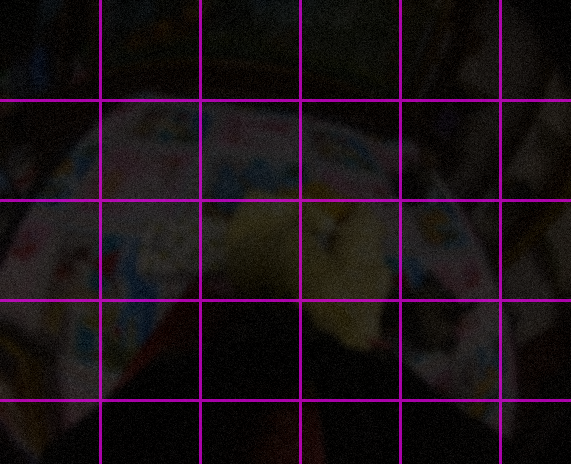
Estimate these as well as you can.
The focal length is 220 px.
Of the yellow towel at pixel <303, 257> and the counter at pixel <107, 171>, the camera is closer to the yellow towel.
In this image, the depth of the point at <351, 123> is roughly 46.9 cm.
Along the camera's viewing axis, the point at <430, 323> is 12.4 cm out.
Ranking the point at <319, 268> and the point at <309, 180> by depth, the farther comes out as the point at <309, 180>.
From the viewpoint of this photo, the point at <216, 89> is 88.4 cm away.
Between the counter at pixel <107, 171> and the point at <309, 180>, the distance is 26.6 cm.
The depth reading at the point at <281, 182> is 26.7 cm.
